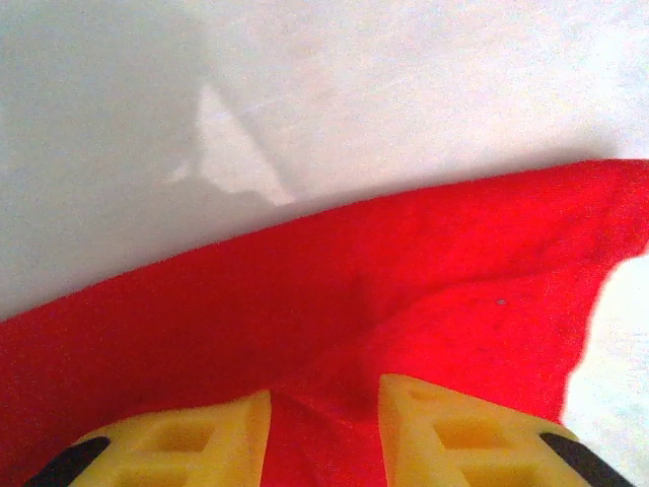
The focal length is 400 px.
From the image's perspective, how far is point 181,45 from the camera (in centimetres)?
6.1

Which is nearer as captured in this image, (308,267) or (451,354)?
(308,267)

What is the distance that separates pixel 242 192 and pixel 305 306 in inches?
1.08

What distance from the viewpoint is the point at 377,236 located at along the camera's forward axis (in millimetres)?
88

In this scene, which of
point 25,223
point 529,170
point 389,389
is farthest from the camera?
point 529,170

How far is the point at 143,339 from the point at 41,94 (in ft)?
0.137

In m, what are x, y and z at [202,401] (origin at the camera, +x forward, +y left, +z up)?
(0.076, 0.022, -0.030)

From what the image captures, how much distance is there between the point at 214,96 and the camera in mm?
66

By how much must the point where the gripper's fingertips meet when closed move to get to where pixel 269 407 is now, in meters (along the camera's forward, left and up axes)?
(0.001, 0.013, -0.003)

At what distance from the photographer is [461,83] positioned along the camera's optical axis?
3.40 inches

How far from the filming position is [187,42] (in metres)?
0.061

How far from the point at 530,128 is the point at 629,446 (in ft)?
0.758

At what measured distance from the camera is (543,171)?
10.5 centimetres

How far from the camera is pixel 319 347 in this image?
0.288 feet

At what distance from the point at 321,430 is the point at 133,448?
0.167 feet

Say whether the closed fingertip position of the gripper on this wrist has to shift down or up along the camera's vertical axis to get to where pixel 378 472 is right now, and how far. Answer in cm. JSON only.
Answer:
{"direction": "down", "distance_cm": 3.1}

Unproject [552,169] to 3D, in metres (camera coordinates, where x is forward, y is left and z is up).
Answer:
(0.106, -0.063, 0.020)

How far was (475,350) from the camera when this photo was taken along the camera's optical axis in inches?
4.61

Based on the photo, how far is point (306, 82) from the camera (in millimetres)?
71

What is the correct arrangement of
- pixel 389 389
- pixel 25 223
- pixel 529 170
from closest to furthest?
pixel 25 223
pixel 389 389
pixel 529 170

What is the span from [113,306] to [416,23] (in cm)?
7.7

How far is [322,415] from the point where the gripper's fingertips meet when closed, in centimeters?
0.8

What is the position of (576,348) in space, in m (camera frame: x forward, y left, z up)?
(0.146, -0.096, -0.038)

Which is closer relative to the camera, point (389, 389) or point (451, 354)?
point (389, 389)

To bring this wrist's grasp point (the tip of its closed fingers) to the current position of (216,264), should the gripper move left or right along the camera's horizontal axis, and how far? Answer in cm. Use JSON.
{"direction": "left", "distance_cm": 2.0}

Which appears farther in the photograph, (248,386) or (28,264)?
(248,386)
